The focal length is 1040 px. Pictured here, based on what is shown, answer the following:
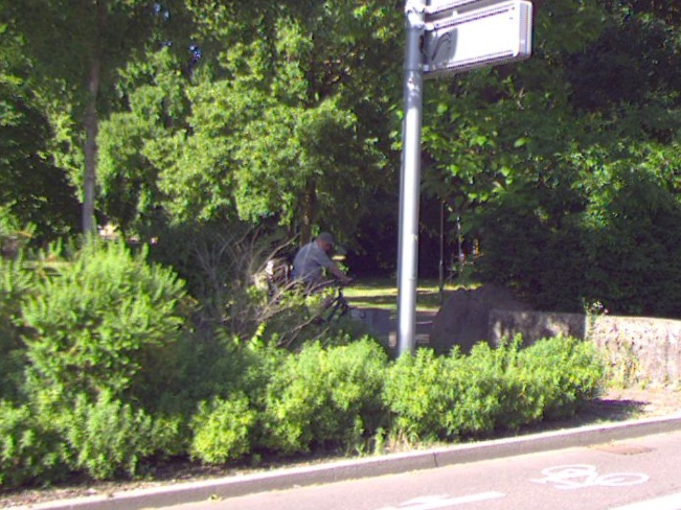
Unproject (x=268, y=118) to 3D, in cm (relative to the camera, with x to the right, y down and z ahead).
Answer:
(-184, -340, 2702)

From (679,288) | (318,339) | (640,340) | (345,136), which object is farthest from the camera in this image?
(345,136)

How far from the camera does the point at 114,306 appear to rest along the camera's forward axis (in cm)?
703

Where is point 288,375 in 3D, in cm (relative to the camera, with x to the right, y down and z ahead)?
(-39, 87, 782)

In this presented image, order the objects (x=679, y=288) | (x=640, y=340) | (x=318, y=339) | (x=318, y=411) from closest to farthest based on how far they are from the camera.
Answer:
1. (x=318, y=411)
2. (x=318, y=339)
3. (x=640, y=340)
4. (x=679, y=288)

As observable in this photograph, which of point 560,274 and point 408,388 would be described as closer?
point 408,388

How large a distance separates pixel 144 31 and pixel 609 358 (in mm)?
5522

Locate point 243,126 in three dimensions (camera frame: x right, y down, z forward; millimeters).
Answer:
(-2463, -3145, 26728)

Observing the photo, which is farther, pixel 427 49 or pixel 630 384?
pixel 630 384

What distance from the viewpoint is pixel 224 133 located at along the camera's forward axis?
2672 cm

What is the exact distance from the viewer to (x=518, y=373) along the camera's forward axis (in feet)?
29.8

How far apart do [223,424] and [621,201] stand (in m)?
7.95

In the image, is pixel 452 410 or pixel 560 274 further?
pixel 560 274

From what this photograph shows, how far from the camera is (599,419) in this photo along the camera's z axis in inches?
384

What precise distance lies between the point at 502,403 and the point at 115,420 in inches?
137

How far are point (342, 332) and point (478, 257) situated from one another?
505 centimetres

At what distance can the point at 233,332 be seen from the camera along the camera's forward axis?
28.0 feet

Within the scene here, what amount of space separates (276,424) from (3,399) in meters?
1.99

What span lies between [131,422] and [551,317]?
6982 mm

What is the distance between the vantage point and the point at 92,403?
707 cm

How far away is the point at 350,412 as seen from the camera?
8.30 meters

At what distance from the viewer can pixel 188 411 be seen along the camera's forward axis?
744 cm

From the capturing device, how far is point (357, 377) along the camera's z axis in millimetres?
8337
